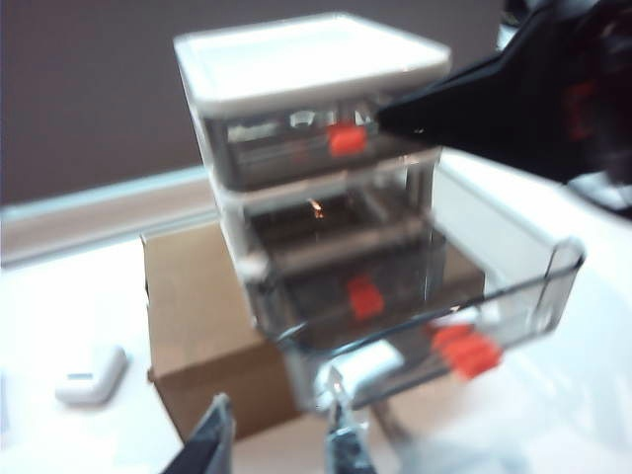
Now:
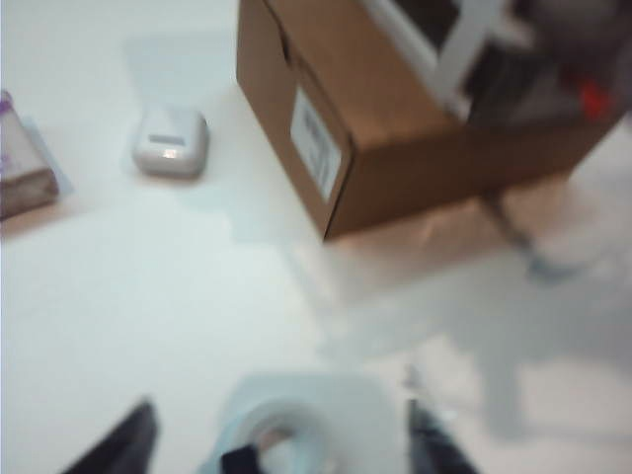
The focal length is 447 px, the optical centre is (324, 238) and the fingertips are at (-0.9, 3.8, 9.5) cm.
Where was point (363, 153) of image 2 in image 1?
[160, 380]
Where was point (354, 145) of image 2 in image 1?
[154, 375]
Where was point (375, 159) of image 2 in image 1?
[178, 382]
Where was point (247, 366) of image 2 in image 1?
out of view
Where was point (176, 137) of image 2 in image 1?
[87, 374]
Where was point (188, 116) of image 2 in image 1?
[106, 352]
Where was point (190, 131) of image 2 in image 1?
[103, 366]
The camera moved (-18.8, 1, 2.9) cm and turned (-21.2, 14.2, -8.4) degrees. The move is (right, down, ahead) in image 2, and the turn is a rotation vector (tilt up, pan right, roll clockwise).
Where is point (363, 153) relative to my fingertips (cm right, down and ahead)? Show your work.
Match in image 1: (160, 380)
Lens distortion: small
With the camera's turn undone = (160, 380) rotated by (21.2, -14.2, 8.4) degrees = (19, 181)
Parallax in x = 19 - 363 = -344 px
Pixels from centre = 19 - 324 = -305 px
Depth = (focal length * move right - pixels from centre * move ahead) / parallax = (447 * (-18.8) - (-305) * 2.9) / (-344) = (-8403.6 - (-884.5)) / (-344) = -7519.1 / (-344) = 21.9 cm
Right of the camera = (x - centre x) * depth / focal length = (363 - 324) * 21.9 / 447 = 1.9 cm
Down from the camera = (y - centre y) * depth / focal length = (153 - 238) * 21.9 / 447 = -4.2 cm
Offset = (right, down, depth) - fingertips = (1.9, -4.2, 21.9) - (-0.9, 3.8, 9.5) = (2.8, -8.0, 12.4) cm
Would closing now pinch that exact spot? no
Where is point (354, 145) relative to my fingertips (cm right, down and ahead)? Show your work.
Match in image 1: (154, 375)
Lens distortion: small
With the camera's turn undone = (154, 375) rotated by (21.2, -14.2, 8.4) degrees = (11, 175)
Parallax in x = 11 - 354 = -343 px
Pixels from centre = 11 - 324 = -313 px
Depth = (focal length * move right - pixels from centre * move ahead) / parallax = (447 * (-18.8) - (-313) * 2.9) / (-343) = (-8403.6 - (-907.7)) / (-343) = -7495.9 / (-343) = 21.9 cm
Right of the camera = (x - centre x) * depth / focal length = (354 - 324) * 21.9 / 447 = 1.5 cm
Down from the camera = (y - centre y) * depth / focal length = (145 - 238) * 21.9 / 447 = -4.6 cm
Offset = (right, down, depth) - fingertips = (1.5, -4.6, 21.9) - (-0.9, 3.8, 9.5) = (2.4, -8.4, 12.4) cm
Would closing now pinch that exact spot? no
